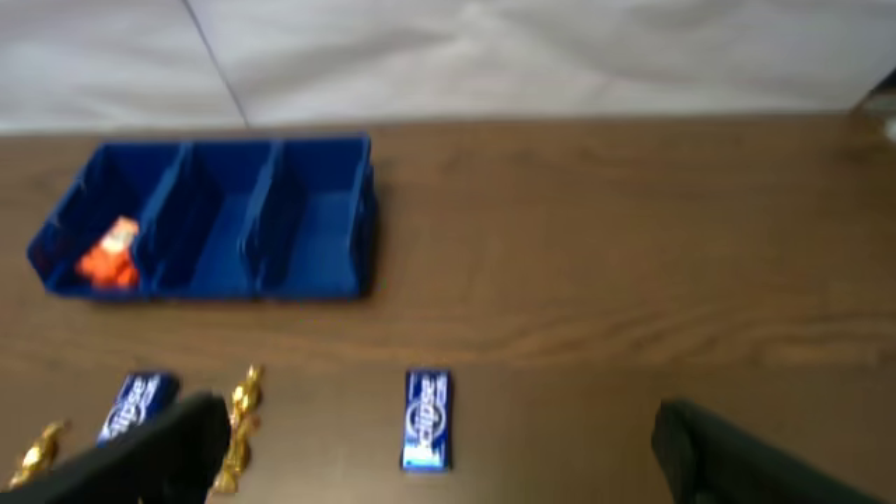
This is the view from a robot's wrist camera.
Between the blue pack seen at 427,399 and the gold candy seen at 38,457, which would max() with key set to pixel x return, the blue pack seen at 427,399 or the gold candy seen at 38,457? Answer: the blue pack
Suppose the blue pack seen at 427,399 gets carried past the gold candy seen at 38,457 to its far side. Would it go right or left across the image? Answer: left
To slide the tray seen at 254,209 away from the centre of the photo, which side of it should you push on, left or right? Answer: right
